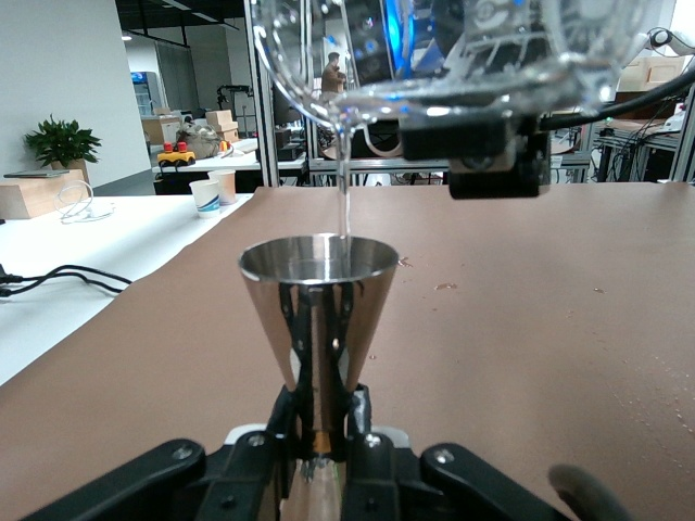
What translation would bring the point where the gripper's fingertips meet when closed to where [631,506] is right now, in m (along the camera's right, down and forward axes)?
(0.195, 0.097, 0.111)

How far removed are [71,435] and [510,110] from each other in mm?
412

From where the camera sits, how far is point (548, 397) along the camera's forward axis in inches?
14.71

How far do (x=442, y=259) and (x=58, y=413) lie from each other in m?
0.541

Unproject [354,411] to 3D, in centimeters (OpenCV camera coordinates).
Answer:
(0.1, 4.9, 13.9)

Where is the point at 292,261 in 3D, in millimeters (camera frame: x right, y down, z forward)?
(-19, -1, 141)

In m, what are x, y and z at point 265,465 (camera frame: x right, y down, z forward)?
(-0.022, 0.051, 0.107)

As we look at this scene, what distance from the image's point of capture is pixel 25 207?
3.579ft

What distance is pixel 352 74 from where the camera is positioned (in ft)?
0.542

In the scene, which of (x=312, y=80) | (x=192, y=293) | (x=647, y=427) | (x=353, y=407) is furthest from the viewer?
(x=192, y=293)

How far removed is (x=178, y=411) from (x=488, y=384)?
28.5cm

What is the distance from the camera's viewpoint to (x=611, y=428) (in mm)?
338

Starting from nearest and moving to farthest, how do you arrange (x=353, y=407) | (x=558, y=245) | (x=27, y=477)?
(x=353, y=407), (x=27, y=477), (x=558, y=245)

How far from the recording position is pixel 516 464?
0.309 m

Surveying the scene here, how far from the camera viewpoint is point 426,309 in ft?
1.758

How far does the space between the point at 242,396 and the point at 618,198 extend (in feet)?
3.343

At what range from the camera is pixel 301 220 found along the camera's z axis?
936 mm

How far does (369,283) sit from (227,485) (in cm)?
5.7

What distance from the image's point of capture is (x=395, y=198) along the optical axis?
1100 mm

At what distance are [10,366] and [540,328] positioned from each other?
0.597 metres

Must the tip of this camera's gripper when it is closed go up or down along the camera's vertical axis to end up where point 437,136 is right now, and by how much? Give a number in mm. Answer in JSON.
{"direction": "up", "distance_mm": 104}

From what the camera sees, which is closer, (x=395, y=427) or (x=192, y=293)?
(x=395, y=427)

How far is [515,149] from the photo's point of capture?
0.154 metres

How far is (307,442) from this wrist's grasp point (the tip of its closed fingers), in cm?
2.9

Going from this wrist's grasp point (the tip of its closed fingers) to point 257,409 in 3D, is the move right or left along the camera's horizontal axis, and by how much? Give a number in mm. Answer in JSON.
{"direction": "left", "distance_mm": 72}

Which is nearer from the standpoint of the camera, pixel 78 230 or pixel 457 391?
pixel 457 391

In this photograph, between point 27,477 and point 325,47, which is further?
point 27,477
